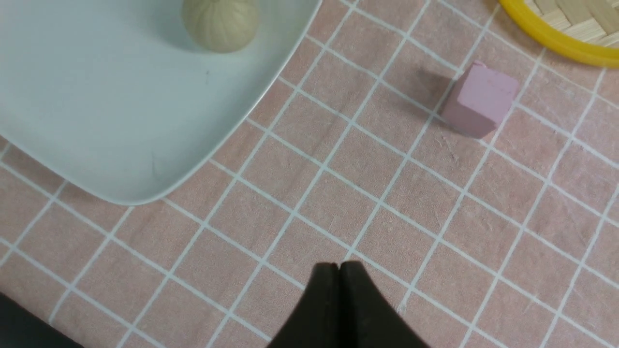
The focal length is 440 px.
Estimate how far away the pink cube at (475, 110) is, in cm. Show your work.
Actual size ~ 4.8 cm
Opposite edges: (464, 133), (495, 71)
Size in the image = sqrt((495 - 464)**2 + (133 - 71)**2) = 69 px
Depth = focal length * actual size / size in the image = 440 * 4.8 / 69 = 30.6 cm
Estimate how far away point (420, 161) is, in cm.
32.8
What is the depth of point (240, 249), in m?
0.31
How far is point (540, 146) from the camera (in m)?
0.33
